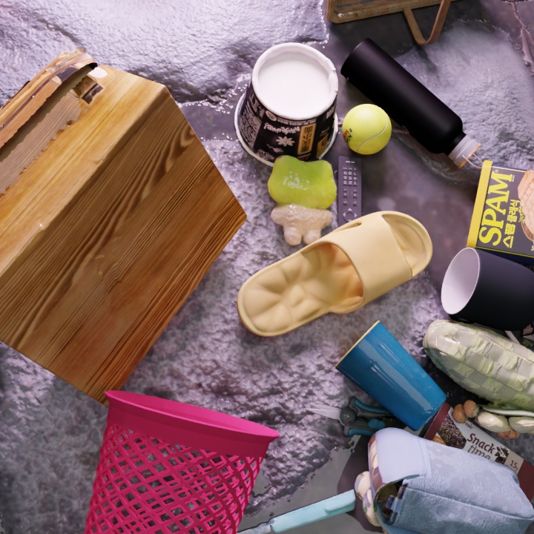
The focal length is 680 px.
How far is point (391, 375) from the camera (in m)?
0.770
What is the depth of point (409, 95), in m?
0.893
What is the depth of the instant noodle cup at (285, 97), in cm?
86.2
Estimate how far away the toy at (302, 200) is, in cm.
86.5
